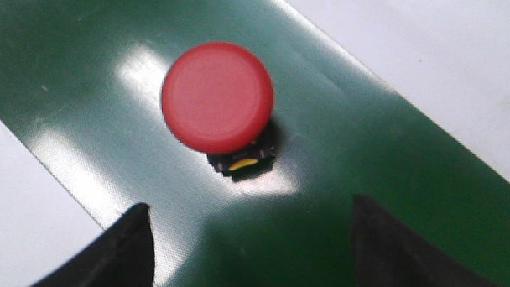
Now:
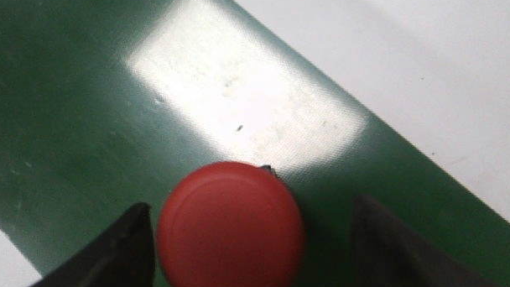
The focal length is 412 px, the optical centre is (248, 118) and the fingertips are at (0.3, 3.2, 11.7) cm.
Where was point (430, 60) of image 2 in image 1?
[428, 45]
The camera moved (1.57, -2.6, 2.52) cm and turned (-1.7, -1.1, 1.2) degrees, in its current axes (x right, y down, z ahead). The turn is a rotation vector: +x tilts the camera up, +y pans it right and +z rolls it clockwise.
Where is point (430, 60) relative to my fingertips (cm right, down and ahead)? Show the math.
Same point in image 1: (428, 45)
Lens distortion: small
Without the rotation = (428, 45) rotated by (1.7, 1.1, -1.2) degrees = (437, 28)
Parallax in y = 28 - 60 = -32 px
Pixels from centre = 28 - 118 = -90 px
Depth = (focal length * move down - pixels from centre * move ahead) / parallax = (412 * (-2.6) - (-90) * 2.52) / (-32) = (-1071.2 - (-226.8)) / (-32) = -844.4 / (-32) = 26.4 cm
Right of the camera = (x - centre x) * depth / focal length = (430 - 248) * 26.4 / 412 = 11.7 cm
Down from the camera = (y - centre y) * depth / focal length = (60 - 118) * 26.4 / 412 = -3.7 cm
Offset = (right, down, depth) - fingertips = (11.7, -3.7, 26.4) - (0.3, 3.2, 11.7) = (11.4, -6.9, 14.7) cm
Would closing now pinch that exact spot? no
